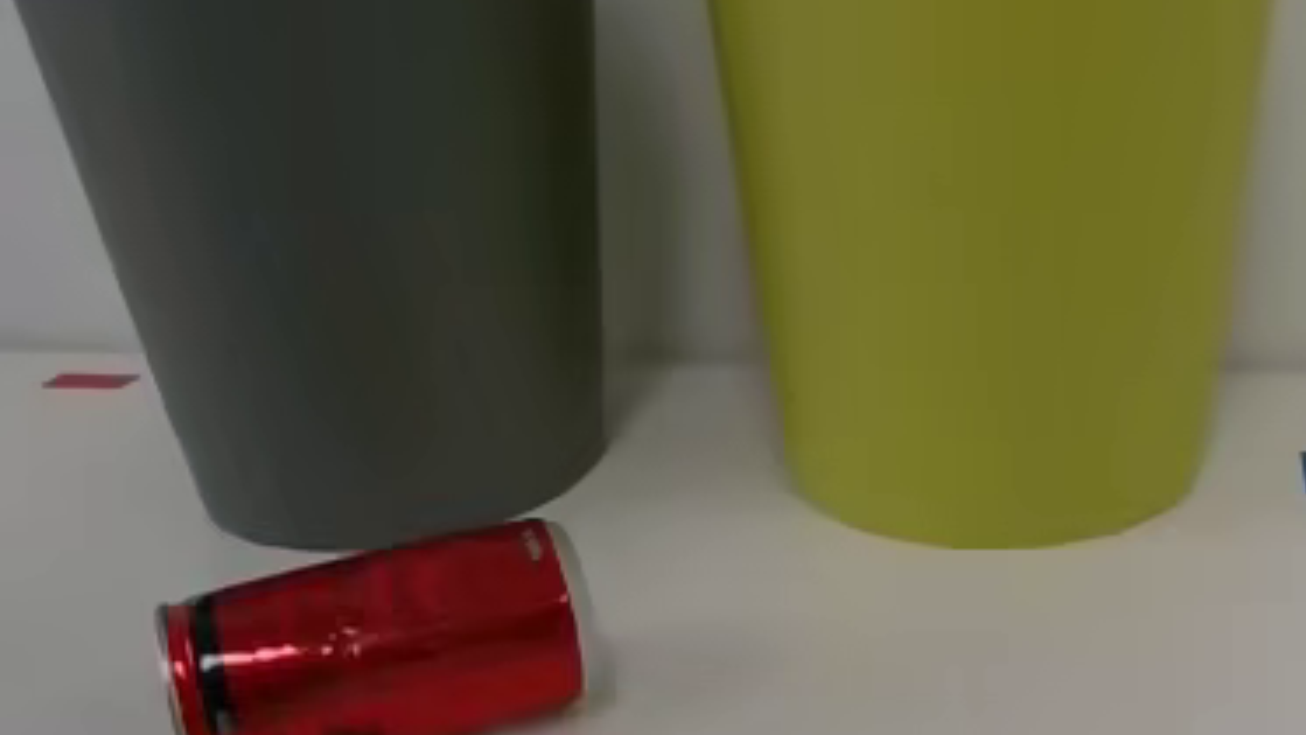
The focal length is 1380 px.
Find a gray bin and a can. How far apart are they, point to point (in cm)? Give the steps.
Gray bin: at (348, 183), depth ≈ 42.6 cm
Can: at (313, 673), depth ≈ 33.9 cm
Difference across the image ≈ 14.0 cm
Depth difference = 42.6 - 33.9 = 8.7 cm
Distance = √(difference across the image² + depth difference²) = √(14.0² + 8.7²) = 16.5 cm
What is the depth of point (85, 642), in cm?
43.3
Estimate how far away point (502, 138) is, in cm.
44.8
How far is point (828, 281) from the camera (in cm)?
44.0
